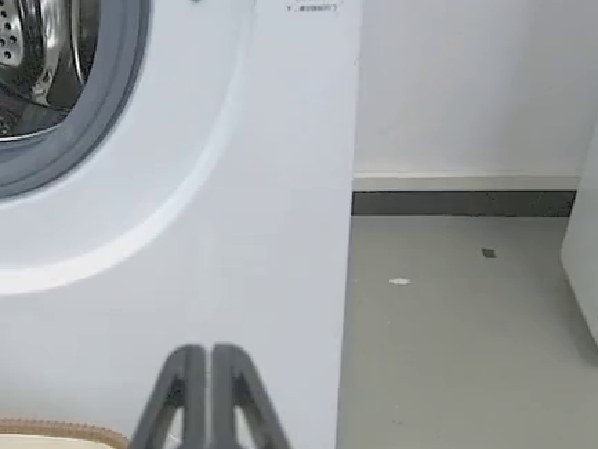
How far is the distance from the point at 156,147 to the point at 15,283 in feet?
0.597

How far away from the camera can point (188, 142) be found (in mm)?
497

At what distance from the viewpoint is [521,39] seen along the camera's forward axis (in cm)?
96.4

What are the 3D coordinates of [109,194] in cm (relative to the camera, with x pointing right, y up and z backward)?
(-14.7, 2.5, -52.0)

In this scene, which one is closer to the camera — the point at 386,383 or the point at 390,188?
the point at 386,383

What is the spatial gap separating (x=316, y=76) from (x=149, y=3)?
11.8cm

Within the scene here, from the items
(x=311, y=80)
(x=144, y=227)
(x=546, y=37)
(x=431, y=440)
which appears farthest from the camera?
(x=546, y=37)

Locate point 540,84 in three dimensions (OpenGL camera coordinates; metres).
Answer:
(0.316, 0.181, -0.994)

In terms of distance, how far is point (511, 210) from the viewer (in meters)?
1.089

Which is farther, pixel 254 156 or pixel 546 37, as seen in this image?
pixel 546 37

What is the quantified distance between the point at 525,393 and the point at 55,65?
69.3 centimetres

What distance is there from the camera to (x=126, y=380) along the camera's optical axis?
1.977 feet

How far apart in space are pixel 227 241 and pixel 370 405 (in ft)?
1.120

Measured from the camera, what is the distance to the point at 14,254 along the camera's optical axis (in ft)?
1.805

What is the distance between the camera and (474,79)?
3.257ft

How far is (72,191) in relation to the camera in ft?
1.707

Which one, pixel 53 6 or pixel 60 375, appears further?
pixel 53 6

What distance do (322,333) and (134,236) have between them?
0.174 metres

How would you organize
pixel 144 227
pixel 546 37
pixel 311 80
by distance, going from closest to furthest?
1. pixel 311 80
2. pixel 144 227
3. pixel 546 37

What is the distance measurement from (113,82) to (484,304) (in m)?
0.614

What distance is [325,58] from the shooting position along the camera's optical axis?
1.461ft

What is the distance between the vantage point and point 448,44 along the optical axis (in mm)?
971

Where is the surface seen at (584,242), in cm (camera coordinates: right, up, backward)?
(33.7, -2.5, -87.2)
